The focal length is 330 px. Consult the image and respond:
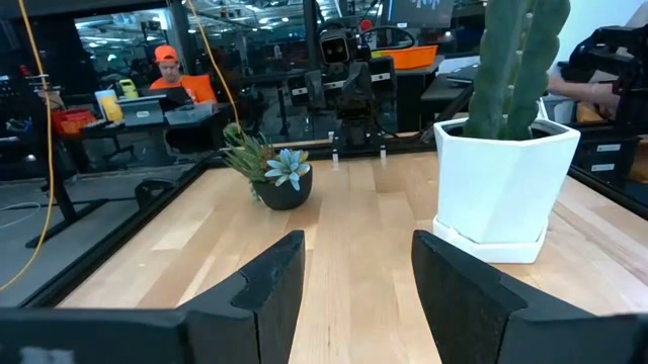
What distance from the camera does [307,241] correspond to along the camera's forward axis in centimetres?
45.4

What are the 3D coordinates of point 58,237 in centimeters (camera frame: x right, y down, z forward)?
(-189.4, 36.1, 228.5)

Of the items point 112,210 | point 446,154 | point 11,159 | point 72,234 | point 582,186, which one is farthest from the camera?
point 11,159

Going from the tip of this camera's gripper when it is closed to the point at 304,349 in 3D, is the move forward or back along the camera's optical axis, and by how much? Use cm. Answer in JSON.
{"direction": "forward", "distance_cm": 17.9}

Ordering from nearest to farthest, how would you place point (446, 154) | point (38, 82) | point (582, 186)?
1. point (446, 154)
2. point (582, 186)
3. point (38, 82)

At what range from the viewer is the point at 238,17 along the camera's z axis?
10.545 ft

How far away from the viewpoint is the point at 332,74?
566mm

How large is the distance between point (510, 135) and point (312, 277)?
26.8 centimetres

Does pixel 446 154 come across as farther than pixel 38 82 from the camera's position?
No

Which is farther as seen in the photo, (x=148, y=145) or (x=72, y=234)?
(x=148, y=145)

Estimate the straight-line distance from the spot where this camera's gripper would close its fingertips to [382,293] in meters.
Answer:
0.257

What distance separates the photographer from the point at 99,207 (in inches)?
106.72

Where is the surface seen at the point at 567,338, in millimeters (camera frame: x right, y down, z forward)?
(34, 21, 46)

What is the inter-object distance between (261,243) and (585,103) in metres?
1.482

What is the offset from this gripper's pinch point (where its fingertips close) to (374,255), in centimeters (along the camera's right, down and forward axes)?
(4.9, 6.7, 29.8)

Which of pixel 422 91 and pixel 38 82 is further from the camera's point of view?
pixel 38 82

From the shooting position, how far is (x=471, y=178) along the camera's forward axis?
0.345 meters

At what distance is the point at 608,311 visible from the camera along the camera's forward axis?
11.47 inches

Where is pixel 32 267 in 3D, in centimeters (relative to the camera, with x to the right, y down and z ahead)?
(-177.3, 49.2, 195.6)

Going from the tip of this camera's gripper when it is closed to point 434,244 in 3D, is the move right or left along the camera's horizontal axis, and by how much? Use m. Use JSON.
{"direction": "right", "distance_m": 0.021}

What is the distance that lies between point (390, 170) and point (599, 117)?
1.122 m

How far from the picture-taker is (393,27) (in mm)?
967

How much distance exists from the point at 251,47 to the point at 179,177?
9.782 feet

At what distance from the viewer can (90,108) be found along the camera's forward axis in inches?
80.38

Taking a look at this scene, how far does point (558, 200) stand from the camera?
19.14 inches

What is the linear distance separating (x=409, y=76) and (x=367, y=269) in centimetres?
81.0

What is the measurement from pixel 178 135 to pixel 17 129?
33.43 inches
